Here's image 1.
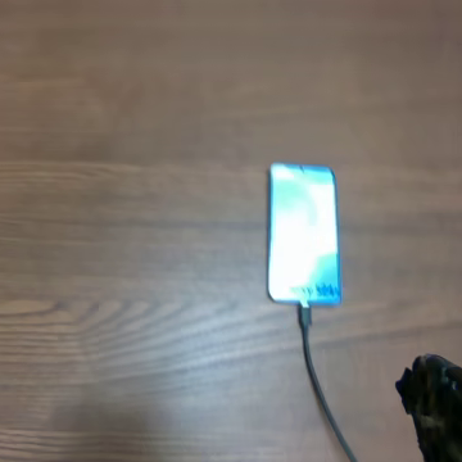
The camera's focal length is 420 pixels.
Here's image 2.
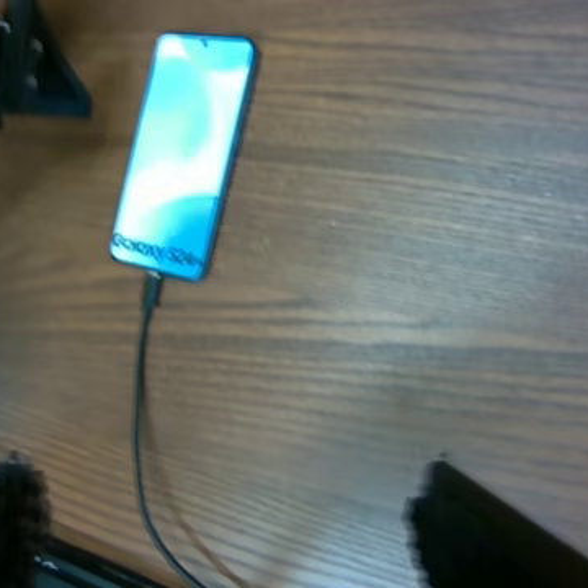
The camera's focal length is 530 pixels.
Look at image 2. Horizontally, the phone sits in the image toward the left.
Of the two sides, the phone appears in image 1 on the right.
